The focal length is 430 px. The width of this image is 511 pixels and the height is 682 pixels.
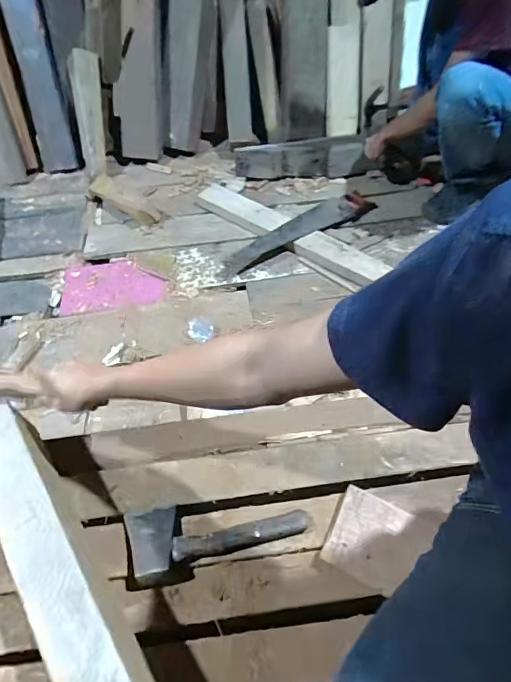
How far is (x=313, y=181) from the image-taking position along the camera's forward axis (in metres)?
1.570

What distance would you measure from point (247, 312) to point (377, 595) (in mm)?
716

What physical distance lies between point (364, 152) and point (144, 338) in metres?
1.030

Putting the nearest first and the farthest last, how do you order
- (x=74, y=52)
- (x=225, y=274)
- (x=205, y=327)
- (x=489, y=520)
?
1. (x=489, y=520)
2. (x=205, y=327)
3. (x=225, y=274)
4. (x=74, y=52)

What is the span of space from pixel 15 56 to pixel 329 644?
1.928 m

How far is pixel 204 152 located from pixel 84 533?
1.491 meters

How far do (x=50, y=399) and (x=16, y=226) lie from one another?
3.466ft

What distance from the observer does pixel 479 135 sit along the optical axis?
107.2 cm

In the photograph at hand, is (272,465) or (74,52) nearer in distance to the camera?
(272,465)

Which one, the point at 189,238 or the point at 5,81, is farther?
the point at 5,81

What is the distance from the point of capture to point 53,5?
1.406m

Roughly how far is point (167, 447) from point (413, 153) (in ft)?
4.341

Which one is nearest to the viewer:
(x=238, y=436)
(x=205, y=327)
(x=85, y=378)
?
(x=85, y=378)

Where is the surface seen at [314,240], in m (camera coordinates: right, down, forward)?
(0.177, -0.299, 1.283)

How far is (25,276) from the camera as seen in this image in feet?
4.282

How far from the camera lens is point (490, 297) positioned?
0.215 meters

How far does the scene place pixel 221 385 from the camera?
1.508ft

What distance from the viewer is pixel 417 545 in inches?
24.92

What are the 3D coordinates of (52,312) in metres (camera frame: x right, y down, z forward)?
(-0.574, -0.080, 1.217)

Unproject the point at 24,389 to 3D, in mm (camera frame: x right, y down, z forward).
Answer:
(-347, 72, 646)

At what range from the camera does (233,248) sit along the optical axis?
1.316m

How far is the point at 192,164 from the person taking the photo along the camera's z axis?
167.0cm

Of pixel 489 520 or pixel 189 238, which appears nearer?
pixel 489 520
